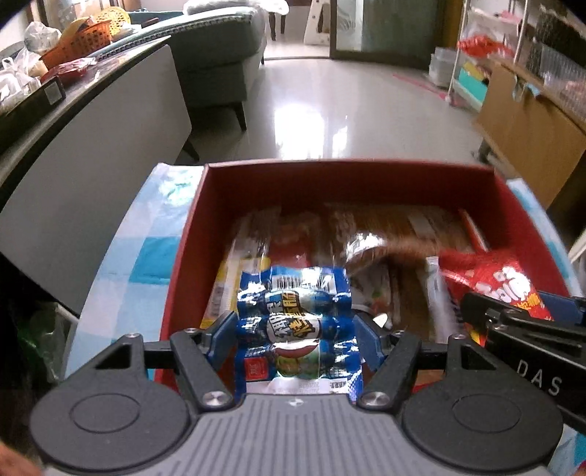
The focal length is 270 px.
which is deeper pixel (388, 349) or pixel (304, 368)
Answer in JSON.
Answer: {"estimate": "pixel (304, 368)"}
Which is farther from the spot the photo was taken from, pixel (356, 29) or pixel (353, 389)? Answer in JSON.
Answer: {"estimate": "pixel (356, 29)"}
From where the camera is, is pixel (359, 165) the more distant one compared to pixel (174, 323)? Answer in JSON.
Answer: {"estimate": true}
